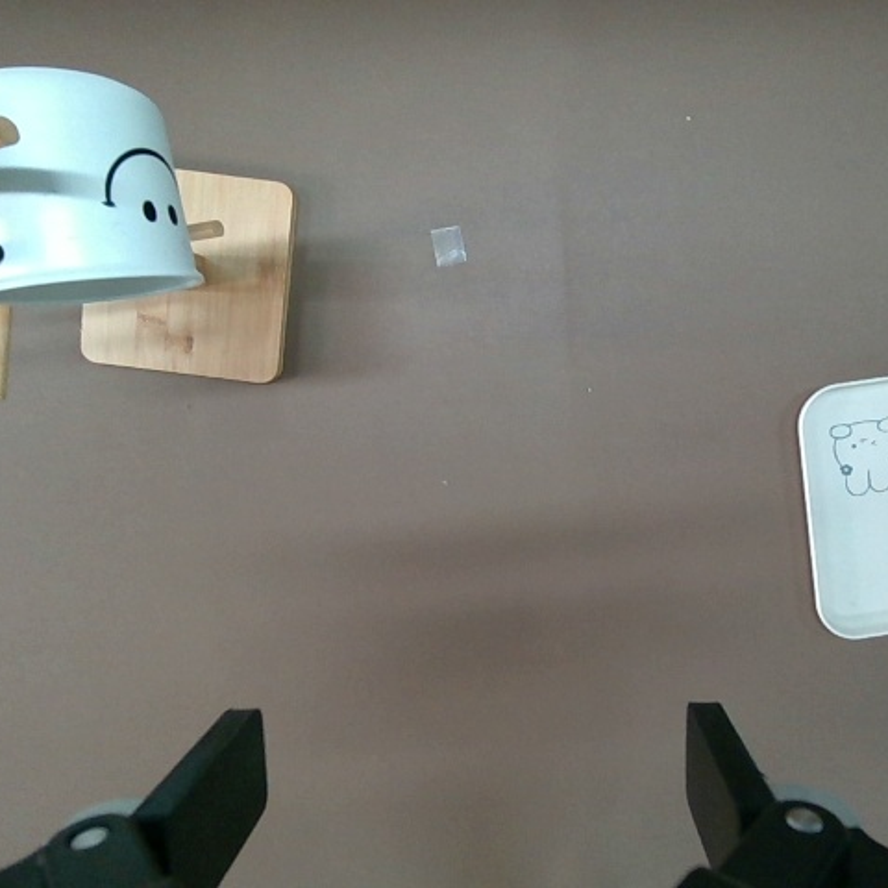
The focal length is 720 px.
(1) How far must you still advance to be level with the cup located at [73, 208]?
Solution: The fingertips would draw even with the cup located at [73, 208] after a forward move of 14.6 centimeters.
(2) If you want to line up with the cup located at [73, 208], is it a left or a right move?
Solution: Horizontally, the cup located at [73, 208] is offset from the gripper to the left.
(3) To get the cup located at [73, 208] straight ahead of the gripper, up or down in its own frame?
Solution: In the end effector's frame, the vertical direction toward the cup located at [73, 208] is up.
